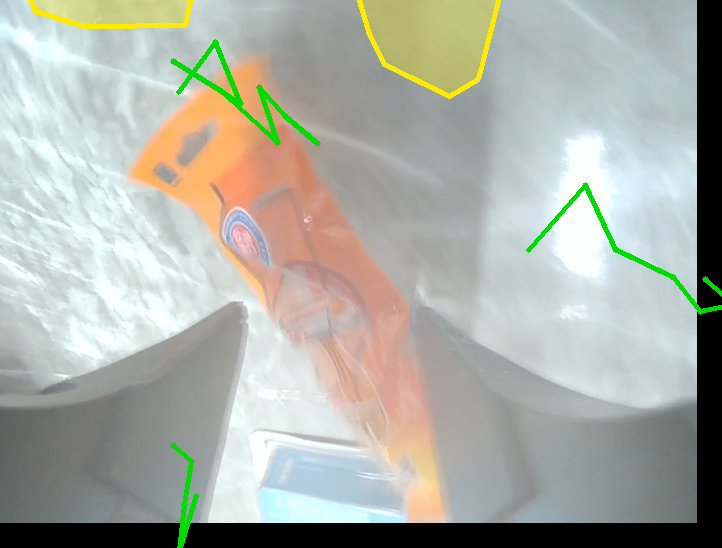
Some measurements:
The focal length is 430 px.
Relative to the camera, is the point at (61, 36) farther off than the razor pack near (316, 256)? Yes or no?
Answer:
Yes
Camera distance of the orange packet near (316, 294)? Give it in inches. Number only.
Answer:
5
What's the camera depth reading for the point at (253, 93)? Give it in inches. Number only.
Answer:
6
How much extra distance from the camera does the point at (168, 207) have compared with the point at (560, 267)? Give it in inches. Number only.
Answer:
1
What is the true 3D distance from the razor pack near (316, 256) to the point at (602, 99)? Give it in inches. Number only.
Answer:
4
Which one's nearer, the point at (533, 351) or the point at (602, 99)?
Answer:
point at (602, 99)
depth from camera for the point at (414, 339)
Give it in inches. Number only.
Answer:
6
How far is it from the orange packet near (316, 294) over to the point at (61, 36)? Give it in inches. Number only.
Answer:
5
